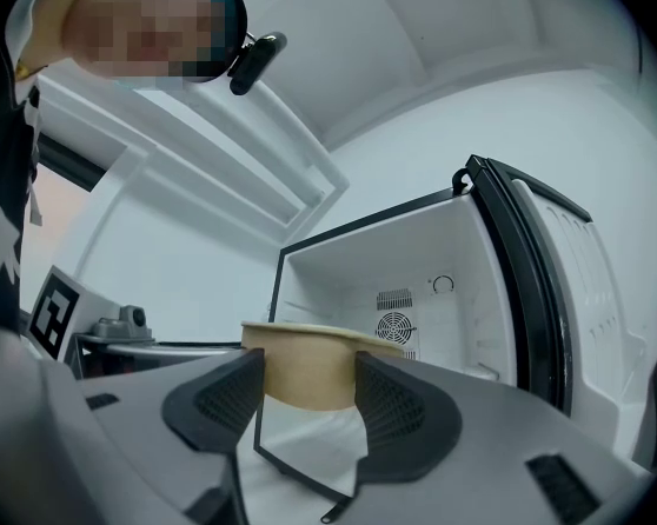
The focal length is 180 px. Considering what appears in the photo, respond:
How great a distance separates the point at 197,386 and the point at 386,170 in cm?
102.7

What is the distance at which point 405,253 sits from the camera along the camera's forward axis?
0.36 metres

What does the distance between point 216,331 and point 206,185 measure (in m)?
0.78

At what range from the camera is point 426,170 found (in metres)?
0.70

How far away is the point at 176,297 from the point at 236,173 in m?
0.76

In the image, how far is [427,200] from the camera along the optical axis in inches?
10.01

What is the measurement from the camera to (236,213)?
94.0 cm

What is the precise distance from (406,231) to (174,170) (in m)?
1.08

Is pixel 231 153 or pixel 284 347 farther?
pixel 231 153

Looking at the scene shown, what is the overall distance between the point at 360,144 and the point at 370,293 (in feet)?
3.70

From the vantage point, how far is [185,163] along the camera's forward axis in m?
0.72

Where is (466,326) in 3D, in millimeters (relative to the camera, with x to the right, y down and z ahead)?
(291, 130, 312)

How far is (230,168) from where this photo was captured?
0.88 m

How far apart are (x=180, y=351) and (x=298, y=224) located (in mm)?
1114

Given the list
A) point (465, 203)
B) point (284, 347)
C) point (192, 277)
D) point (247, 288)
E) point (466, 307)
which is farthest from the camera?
point (247, 288)

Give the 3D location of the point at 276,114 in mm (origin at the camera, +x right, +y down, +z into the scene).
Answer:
(-217, -657, 637)

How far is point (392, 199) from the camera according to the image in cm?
75.5

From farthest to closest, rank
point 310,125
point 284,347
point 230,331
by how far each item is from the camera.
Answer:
point 310,125 > point 230,331 > point 284,347

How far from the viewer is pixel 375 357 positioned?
8.3cm

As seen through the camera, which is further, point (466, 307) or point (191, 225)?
point (191, 225)

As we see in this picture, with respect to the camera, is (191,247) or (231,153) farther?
(231,153)

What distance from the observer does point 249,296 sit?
883mm

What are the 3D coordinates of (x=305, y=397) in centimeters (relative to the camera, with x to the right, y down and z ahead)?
(-1.2, 7.5, 8.3)
